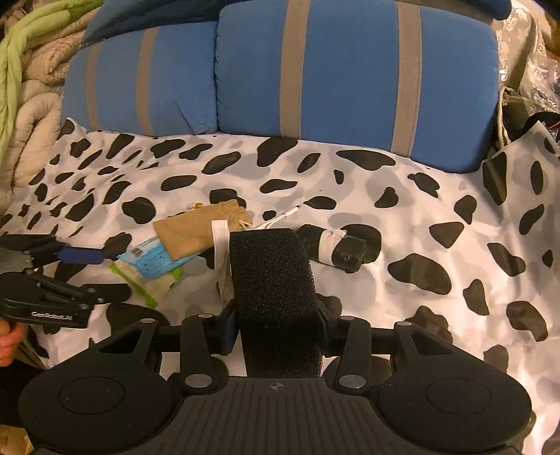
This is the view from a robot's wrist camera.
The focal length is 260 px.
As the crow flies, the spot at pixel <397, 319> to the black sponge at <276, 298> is 0.20 meters.
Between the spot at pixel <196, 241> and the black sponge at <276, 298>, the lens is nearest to the black sponge at <276, 298>.
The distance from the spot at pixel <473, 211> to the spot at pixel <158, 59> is 0.73 meters.
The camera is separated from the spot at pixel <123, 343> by 0.07 meters.
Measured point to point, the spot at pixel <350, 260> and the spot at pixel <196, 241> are 0.19 meters apart.
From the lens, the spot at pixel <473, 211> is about 0.35 meters away.
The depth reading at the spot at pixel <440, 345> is 0.07 meters.
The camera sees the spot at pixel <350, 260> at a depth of 0.29 meters.
